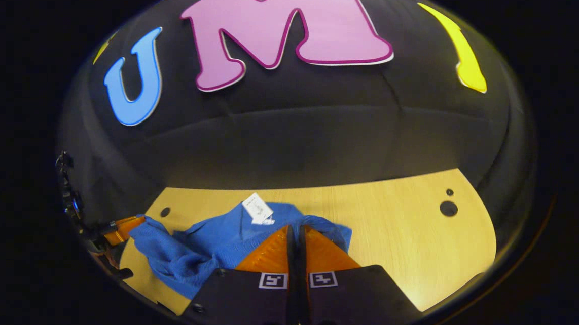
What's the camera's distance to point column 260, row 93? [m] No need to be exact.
around 0.30 meters
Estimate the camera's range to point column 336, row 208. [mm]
around 348 millimeters
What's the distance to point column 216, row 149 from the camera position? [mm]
around 408 millimeters
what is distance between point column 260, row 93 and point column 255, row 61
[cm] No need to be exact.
around 8 centimeters
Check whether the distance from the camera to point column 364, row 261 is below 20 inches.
yes
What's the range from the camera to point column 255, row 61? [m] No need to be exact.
around 0.25 meters
